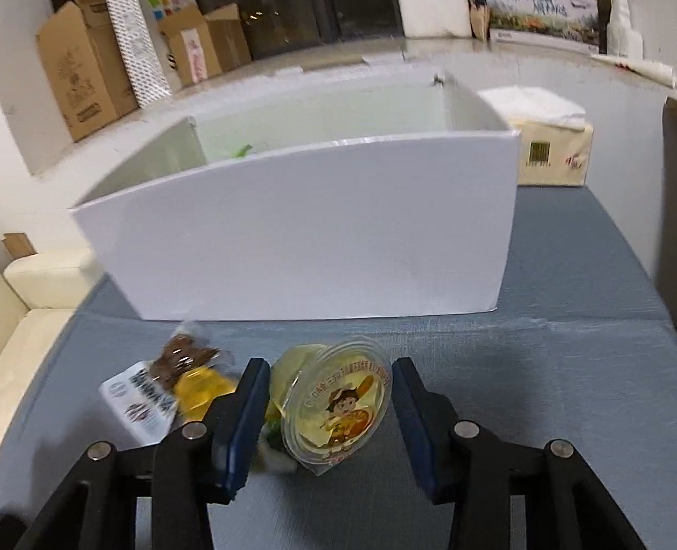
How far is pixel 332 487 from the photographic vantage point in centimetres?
13.9

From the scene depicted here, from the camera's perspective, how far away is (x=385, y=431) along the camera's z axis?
0.158m

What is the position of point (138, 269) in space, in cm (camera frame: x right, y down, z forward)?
(-14.0, -0.5, 20.2)

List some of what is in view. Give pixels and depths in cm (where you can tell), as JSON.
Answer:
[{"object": "tissue box", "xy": [555, 152], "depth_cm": 26.9}, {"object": "white box", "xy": [312, 233], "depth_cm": 16.8}, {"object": "blue-grey table", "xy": [549, 395], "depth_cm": 15.0}, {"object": "brown snack packet", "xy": [182, 357], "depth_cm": 20.0}, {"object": "clear yellow jelly cup", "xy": [339, 408]}]

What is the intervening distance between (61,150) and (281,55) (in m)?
0.692

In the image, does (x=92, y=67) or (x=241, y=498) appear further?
(x=92, y=67)

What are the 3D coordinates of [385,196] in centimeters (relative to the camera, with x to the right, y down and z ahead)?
(2.2, -3.6, 14.8)

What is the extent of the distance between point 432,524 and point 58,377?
32.2 cm

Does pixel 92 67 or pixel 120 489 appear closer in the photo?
pixel 120 489

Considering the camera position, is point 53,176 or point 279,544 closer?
point 279,544

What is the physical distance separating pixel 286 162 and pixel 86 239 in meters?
0.166

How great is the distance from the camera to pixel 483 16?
1.564ft

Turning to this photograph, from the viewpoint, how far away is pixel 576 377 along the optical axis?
15.2 centimetres

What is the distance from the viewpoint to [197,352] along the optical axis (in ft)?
0.670

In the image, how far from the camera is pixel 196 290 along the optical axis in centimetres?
21.1

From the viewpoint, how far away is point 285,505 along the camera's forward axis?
135 mm

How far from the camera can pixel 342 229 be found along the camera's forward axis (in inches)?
6.46

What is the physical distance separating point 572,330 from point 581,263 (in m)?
0.073
